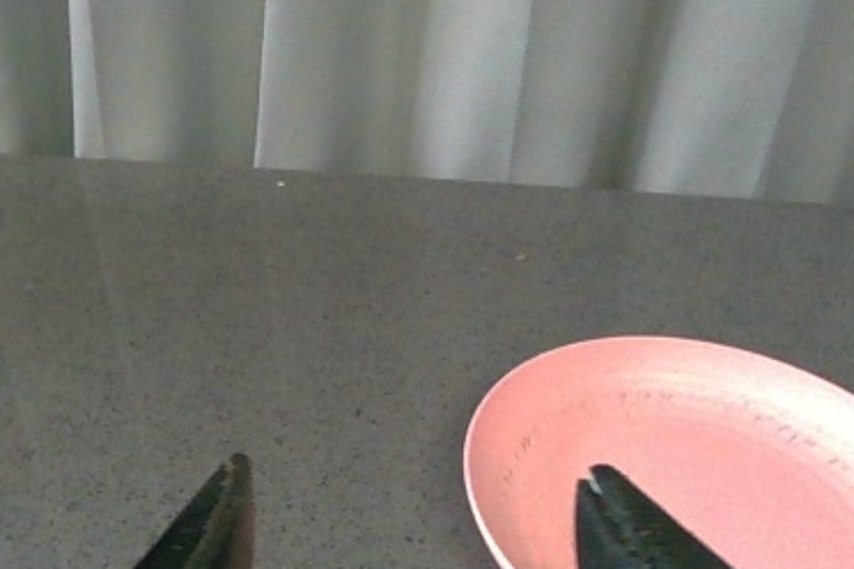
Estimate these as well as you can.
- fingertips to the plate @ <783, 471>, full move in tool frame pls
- 0.213m right, 0.224m down and 0.263m forward
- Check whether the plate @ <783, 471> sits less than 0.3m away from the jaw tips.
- No
